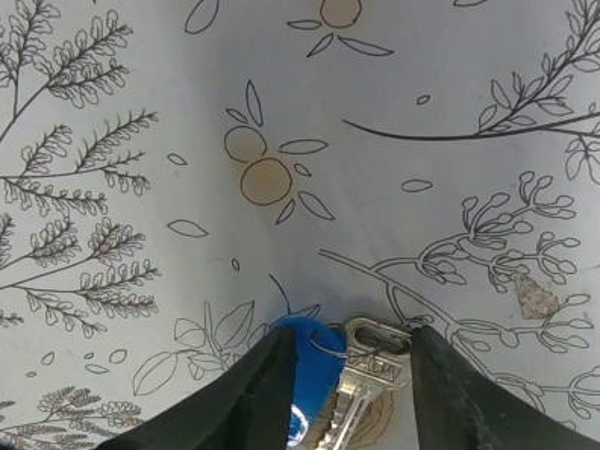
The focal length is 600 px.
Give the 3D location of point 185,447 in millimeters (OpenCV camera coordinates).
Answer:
(-14, 28, 74)

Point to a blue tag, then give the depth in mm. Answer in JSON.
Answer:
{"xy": [311, 359], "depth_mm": 150}

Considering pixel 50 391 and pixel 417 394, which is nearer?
pixel 417 394

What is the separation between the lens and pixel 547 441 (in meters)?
0.072

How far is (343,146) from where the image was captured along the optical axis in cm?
13.7

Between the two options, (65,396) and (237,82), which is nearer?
(237,82)

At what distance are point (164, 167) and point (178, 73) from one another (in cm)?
2.3

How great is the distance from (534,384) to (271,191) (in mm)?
86

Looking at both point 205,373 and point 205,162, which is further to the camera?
point 205,373

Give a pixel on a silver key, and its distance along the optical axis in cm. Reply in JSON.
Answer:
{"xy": [361, 384], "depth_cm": 16.0}

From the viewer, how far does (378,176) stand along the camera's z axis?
138 mm

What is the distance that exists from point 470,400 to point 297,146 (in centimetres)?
7.2

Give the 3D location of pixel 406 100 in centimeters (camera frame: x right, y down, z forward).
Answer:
(2.4, -2.7, 13.0)

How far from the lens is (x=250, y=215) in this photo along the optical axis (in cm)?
14.7

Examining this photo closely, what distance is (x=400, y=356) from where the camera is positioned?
155mm

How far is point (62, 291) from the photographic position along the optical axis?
0.165 metres

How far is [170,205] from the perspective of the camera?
150 mm

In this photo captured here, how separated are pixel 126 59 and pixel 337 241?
63 mm

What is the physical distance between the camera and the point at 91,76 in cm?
14.1
